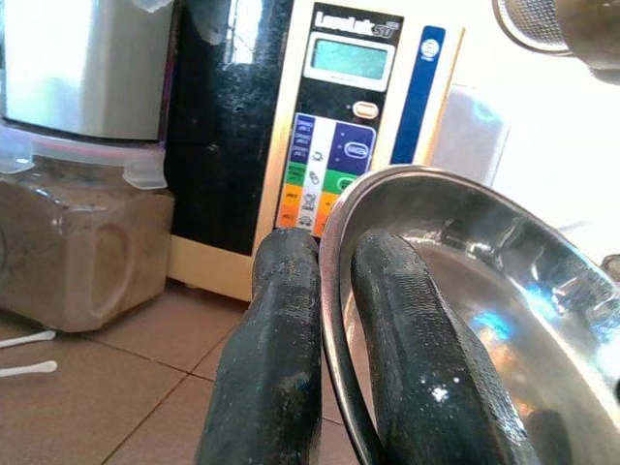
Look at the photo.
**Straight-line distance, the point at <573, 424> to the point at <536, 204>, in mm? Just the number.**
366

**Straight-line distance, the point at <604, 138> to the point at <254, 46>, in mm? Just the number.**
413

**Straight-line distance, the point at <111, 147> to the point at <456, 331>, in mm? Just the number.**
287

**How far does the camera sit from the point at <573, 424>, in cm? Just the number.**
16.5

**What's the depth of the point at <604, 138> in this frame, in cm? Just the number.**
44.9

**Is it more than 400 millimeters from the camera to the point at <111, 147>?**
No.

